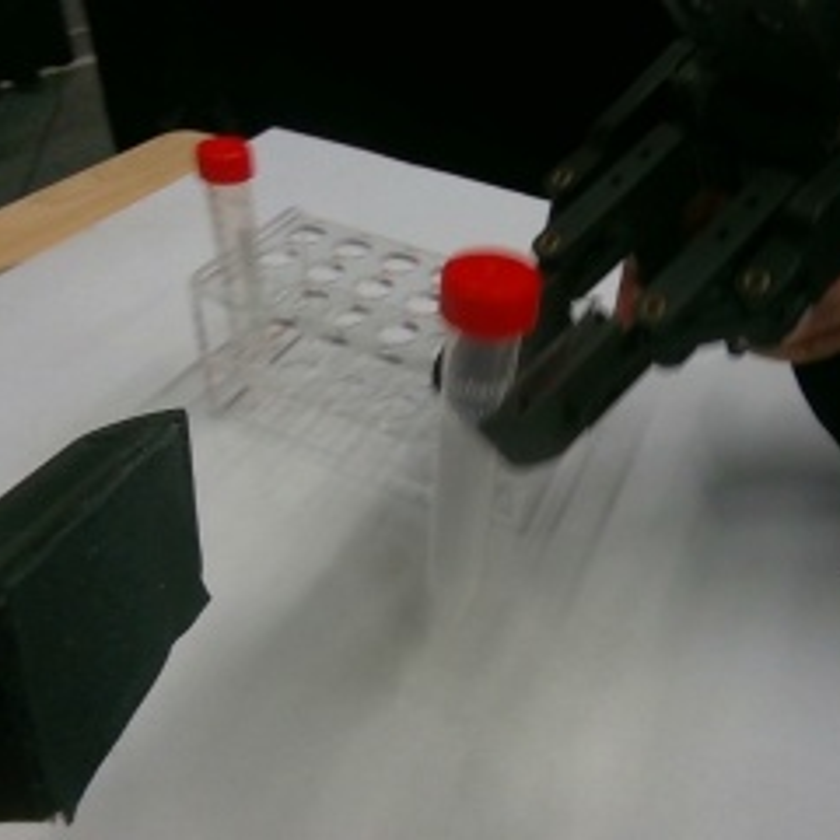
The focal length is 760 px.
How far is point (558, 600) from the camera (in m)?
0.29
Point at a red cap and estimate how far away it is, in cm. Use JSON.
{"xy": [491, 278], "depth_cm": 15.6}
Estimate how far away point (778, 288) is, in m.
0.16
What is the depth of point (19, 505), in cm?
7.4
